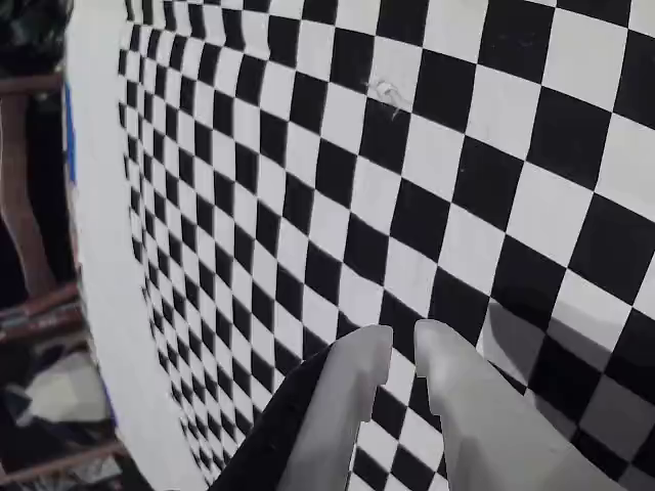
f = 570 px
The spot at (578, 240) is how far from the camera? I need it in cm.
approx. 12.8 centimetres
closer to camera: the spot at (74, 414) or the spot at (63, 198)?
the spot at (63, 198)
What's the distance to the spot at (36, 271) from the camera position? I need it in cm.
approx. 70.1 centimetres
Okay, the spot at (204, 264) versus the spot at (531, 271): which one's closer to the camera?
the spot at (531, 271)
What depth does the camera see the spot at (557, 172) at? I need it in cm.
approx. 12.9 centimetres
